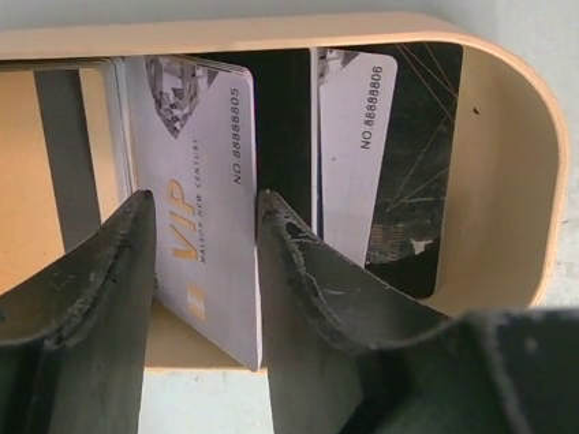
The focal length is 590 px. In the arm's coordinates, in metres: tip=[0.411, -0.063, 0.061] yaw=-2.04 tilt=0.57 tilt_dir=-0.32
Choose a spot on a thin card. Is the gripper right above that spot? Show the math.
Thin card: at (189, 93)
Where the gripper would land: (206, 195)
Error right in the image ≈ -0.005 m
Error up in the image ≈ 0.027 m
Image right, in the arm's axes = (cos(yaw), sin(yaw)) = (cos(-2.04), sin(-2.04)) = (-0.452, -0.892)
Image up, in the arm's axes = (-sin(yaw), cos(yaw)) = (0.892, -0.452)
Move = error right · image right + error up · image up = -0.005 · (-0.452, -0.892) + 0.027 · (0.892, -0.452) = (0.026, -0.008) m
Goal = tip + move = (0.411, -0.063) + (0.026, -0.008) = (0.437, -0.071) m
Distance to move = √(0.026² + (-0.008)²) = 0.027 m
Lined up (within 0.02 m)? 0.027 ≥ 0.02, so no
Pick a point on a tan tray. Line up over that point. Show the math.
Tan tray: at (511, 141)
Where the gripper would land: (206, 195)
Error right in the image ≈ 0.085 m
Error up in the image ≈ 0.009 m
Image right, in the arm's axes = (cos(yaw), sin(yaw)) = (cos(-2.04), sin(-2.04)) = (-0.452, -0.892)
Image up, in the arm's axes = (-sin(yaw), cos(yaw)) = (0.892, -0.452)
Move = error right · image right + error up · image up = 0.085 · (-0.452, -0.892) + 0.009 · (0.892, -0.452) = (-0.030, -0.080) m
Goal = tip + move = (0.411, -0.063) + (-0.030, -0.080) = (0.381, -0.143) m
Distance to move = √((-0.030)² + (-0.080)²) = 0.085 m
Lined up before the move (within 0.02 m)? 0.085 ≥ 0.02, so no
